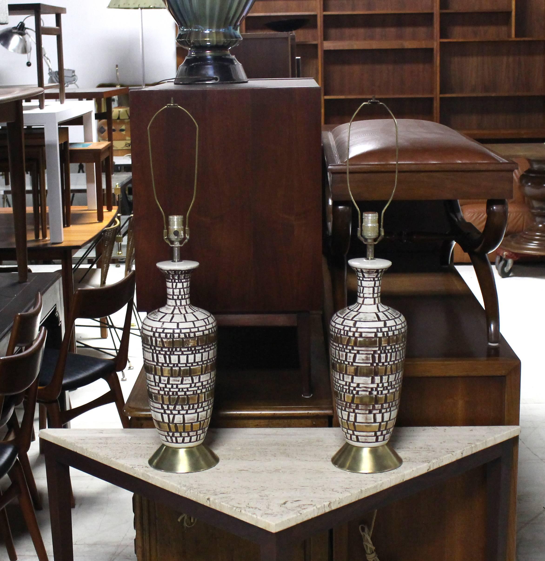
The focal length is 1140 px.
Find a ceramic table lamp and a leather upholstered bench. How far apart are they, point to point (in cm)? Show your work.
Ceramic table lamp: pixel (368, 355), depth: about 265.9 cm
Leather upholstered bench: pixel (418, 181), depth: about 293.1 cm
Difference in the image plane: about 45.3 cm
Depth difference = 293.1 - 265.9 = 27.2 cm
Straight-line distance = sqrt(difference in the image plane^2 + depth difference^2) = sqrt(45.3^2 + 27.2^2) = 52.8 cm
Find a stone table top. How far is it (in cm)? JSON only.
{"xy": [278, 467], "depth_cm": 277.9}
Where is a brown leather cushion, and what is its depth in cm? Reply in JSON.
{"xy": [410, 144], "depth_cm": 298.7}
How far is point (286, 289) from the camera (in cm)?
296.9
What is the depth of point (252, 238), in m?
2.923
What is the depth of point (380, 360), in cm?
266.3
